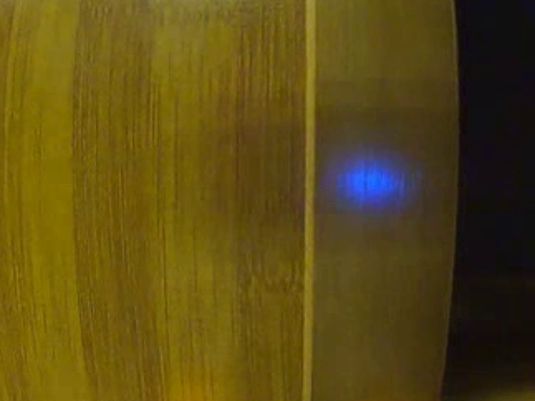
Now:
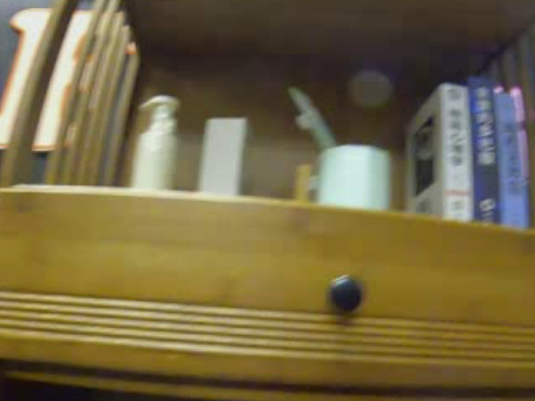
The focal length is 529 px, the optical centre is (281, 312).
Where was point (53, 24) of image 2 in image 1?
out of view
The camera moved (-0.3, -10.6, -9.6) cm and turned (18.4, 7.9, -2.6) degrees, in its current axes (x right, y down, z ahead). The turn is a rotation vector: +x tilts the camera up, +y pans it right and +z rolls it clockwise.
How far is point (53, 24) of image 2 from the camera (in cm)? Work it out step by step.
Match in image 1: out of view, so can't triangulate
Depth ~ 20.7 cm
